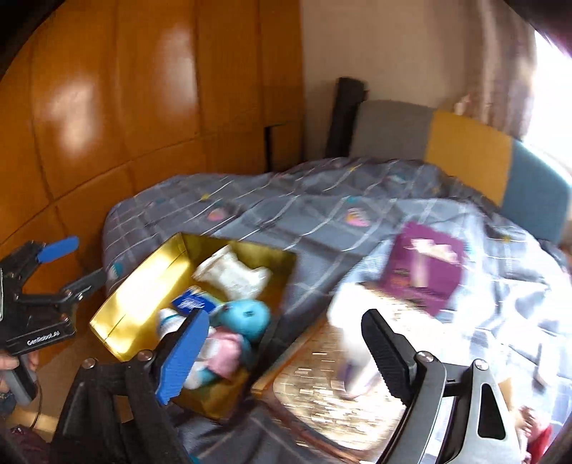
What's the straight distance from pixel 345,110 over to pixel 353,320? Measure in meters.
1.169 m.
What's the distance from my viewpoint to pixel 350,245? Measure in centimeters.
44.5 cm.
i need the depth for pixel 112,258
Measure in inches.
17.8 in.
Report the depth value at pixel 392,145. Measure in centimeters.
81.8 cm.
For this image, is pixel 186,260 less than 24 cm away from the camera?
Nope.
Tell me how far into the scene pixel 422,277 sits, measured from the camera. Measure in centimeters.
22.3 cm.
